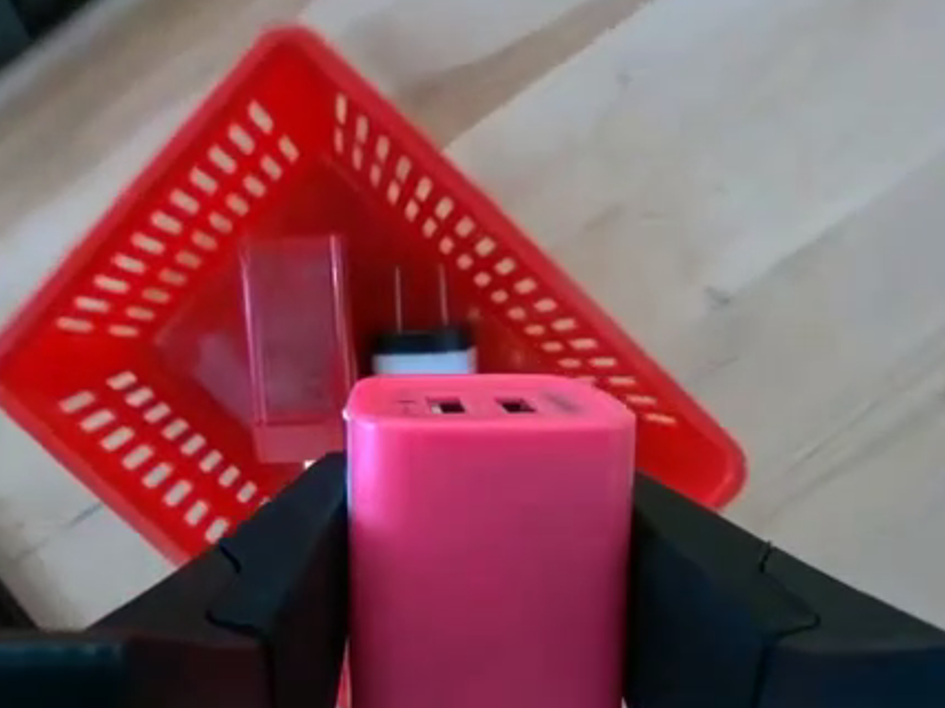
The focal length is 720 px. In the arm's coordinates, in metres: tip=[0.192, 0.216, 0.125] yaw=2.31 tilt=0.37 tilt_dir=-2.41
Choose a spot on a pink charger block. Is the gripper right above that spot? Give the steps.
Pink charger block: pixel (487, 552)
Spot straight below the gripper: (466, 499)
Offset right in the picture ≈ -0.001 m
Offset up in the picture ≈ -0.001 m
Picture right, in the arm's axes = (cos(yaw), sin(yaw)) = (cos(2.31), sin(2.31)) = (-0.674, 0.739)
Picture up, in the arm's axes = (-sin(yaw), cos(yaw)) = (-0.739, -0.674)
Move = offset right × picture right + offset up × picture up = -0.001 × (-0.674, 0.739) + (-0.001) × (-0.739, -0.674) = (0.001, 0.000) m
New position = tip + move = (0.192, 0.216) + (0.001, 0.000) = (0.193, 0.216) m
Distance to move = √(0.001² + 0.000²) = 0.001 m
Lined up (within 0.02 m)? 0.001 < 0.02, so yes
